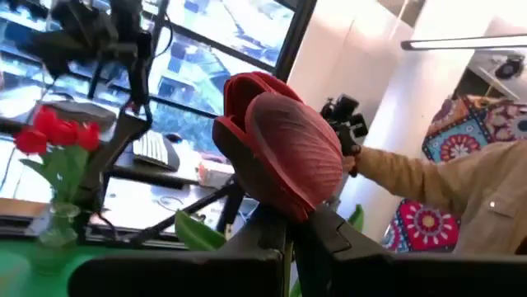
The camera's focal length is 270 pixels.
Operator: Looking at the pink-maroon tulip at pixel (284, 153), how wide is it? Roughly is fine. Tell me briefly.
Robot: The breadth of the pink-maroon tulip at pixel (284, 153) is about 3 centimeters.
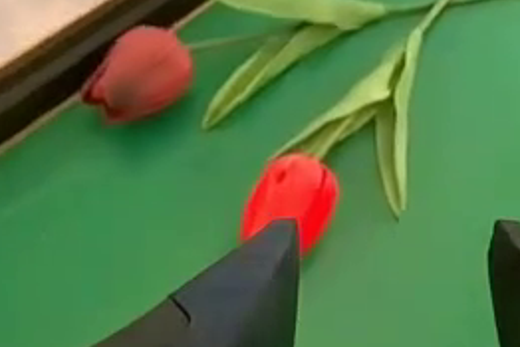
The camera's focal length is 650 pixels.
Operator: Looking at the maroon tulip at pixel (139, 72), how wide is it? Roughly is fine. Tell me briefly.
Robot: The breadth of the maroon tulip at pixel (139, 72) is about 3 centimeters.
